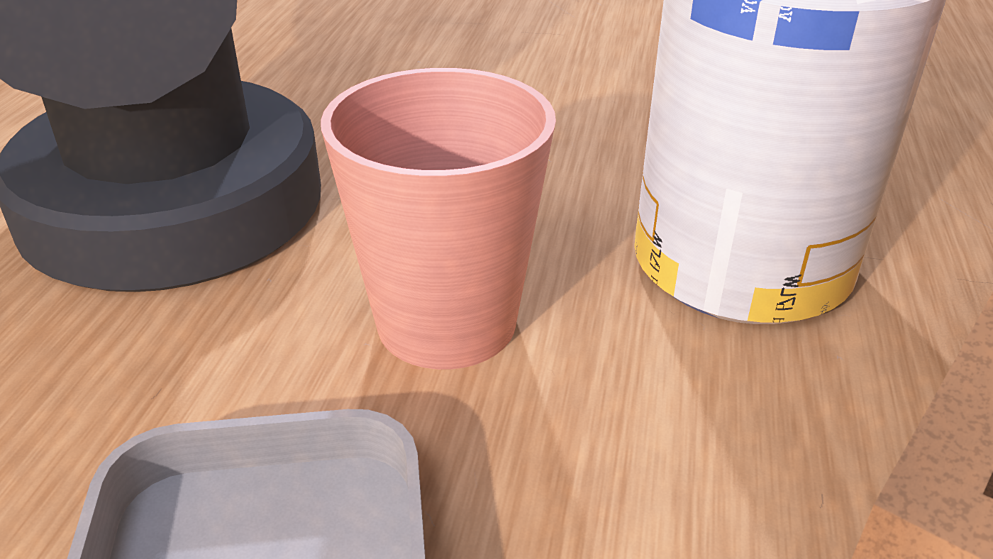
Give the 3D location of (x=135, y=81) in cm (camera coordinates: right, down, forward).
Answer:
(-12.3, -6.7, 29.9)

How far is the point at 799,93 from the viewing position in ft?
0.871

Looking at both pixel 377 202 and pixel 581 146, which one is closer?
pixel 377 202

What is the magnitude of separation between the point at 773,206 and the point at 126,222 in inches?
8.97

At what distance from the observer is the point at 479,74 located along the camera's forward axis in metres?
0.302

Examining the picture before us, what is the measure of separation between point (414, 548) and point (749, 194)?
0.157 metres

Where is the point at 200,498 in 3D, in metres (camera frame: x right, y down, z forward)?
(-0.087, 0.064, 0.258)

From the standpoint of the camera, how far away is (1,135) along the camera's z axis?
44.2 cm

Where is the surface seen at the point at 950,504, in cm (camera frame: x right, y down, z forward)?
(5.8, 2.9, 11.3)

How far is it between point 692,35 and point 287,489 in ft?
0.613

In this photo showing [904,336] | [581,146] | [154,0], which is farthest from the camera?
[581,146]

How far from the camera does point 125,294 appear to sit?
1.116 ft

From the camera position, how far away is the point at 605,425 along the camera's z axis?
0.940ft

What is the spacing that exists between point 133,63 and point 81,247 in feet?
0.244

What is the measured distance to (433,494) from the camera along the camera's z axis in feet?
0.865

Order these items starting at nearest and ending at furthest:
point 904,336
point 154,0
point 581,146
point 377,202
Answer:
point 377,202 < point 154,0 < point 904,336 < point 581,146

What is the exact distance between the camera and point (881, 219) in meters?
0.384

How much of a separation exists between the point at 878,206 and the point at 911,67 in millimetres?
56

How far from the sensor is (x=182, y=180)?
0.340 meters

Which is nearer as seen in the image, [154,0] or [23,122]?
[154,0]

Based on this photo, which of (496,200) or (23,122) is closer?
(496,200)

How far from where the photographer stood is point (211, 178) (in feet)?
1.120

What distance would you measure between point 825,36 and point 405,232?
0.443 feet
